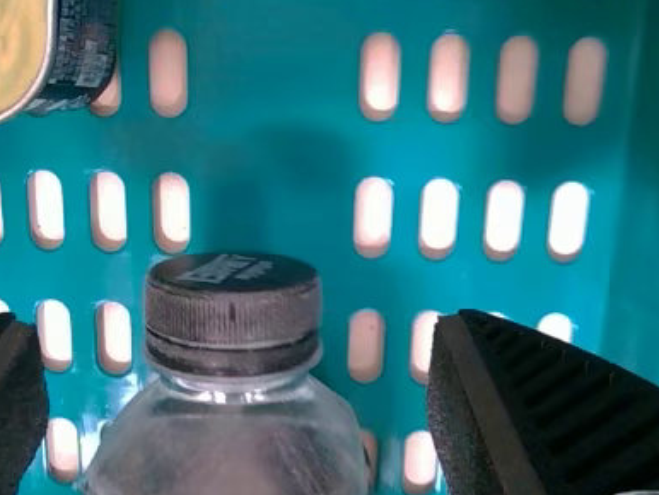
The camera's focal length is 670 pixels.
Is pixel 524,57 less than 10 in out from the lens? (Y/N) Y.
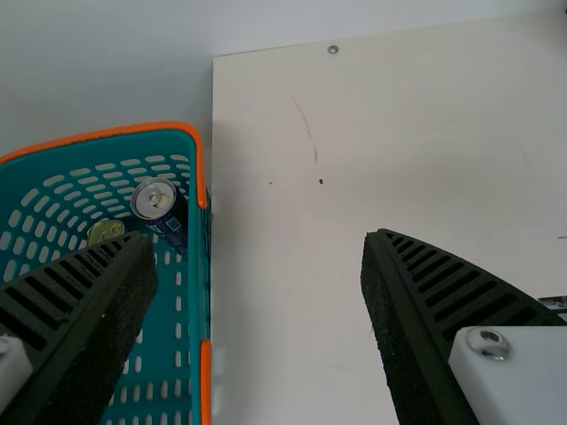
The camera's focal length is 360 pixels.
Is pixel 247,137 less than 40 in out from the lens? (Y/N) Y.
